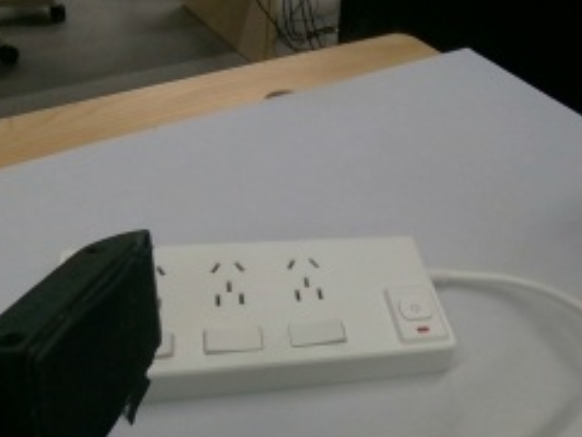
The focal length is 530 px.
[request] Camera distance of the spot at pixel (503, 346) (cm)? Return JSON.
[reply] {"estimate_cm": 31.1}
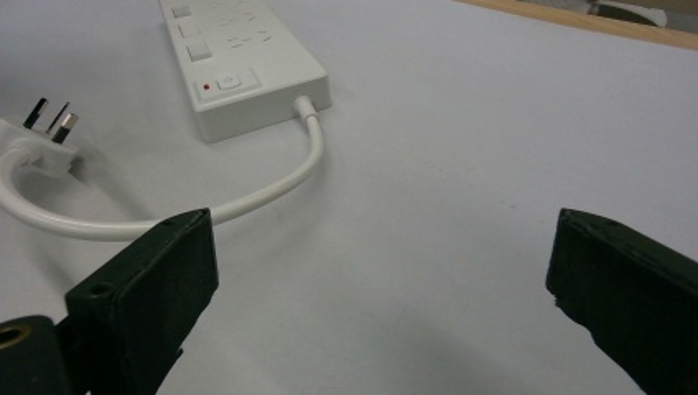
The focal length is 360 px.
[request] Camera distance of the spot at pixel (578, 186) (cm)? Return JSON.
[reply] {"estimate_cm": 18.6}
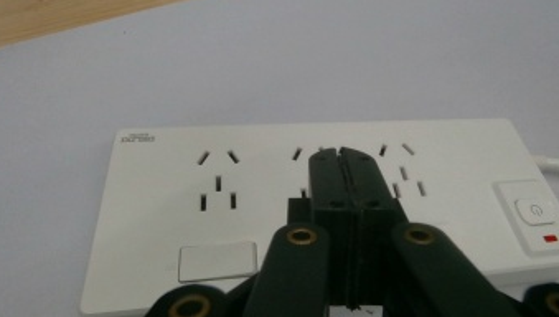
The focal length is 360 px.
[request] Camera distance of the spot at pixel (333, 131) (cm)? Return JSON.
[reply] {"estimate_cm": 18.3}
